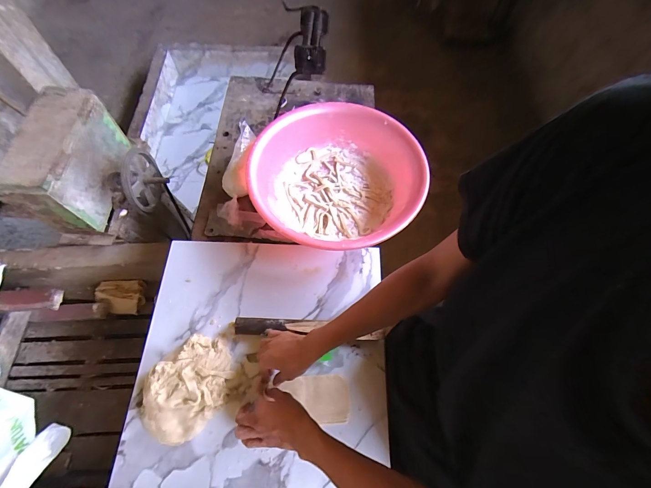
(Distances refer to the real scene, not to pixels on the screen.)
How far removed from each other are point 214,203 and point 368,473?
0.68 m

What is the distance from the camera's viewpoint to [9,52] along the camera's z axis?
49.23 inches

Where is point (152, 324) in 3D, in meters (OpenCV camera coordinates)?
(-0.366, 0.171, 0.632)

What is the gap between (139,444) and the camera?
0.55 m

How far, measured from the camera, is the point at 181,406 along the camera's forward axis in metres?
0.55

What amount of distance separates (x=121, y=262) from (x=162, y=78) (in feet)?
5.56

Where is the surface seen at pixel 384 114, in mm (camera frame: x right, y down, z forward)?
(154, -338, 777)

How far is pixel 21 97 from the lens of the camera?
1.37 m

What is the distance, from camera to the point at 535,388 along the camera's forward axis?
0.750 ft

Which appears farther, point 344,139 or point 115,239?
point 115,239

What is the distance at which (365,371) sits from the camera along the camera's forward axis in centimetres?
61.1

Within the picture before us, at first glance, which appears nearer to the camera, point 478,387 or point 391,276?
point 478,387

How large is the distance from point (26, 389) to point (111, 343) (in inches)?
10.20

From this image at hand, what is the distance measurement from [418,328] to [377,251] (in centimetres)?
22.5

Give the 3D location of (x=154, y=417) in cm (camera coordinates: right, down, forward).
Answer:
(-30.7, 31.2, 53.5)

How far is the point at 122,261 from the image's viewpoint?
920mm

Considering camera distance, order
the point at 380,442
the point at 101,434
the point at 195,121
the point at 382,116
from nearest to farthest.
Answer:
the point at 380,442, the point at 382,116, the point at 101,434, the point at 195,121

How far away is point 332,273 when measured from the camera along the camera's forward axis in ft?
2.28

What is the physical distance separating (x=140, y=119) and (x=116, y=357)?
1452 mm

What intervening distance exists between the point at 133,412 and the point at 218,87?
2.34 meters

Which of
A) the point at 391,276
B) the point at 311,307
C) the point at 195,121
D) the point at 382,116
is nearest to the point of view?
the point at 391,276

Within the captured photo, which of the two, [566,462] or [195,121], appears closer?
[566,462]

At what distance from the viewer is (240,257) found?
709 mm
